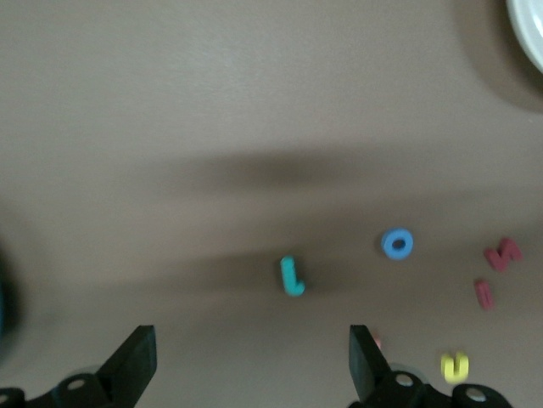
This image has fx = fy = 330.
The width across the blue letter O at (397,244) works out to 2.5 centimeters.
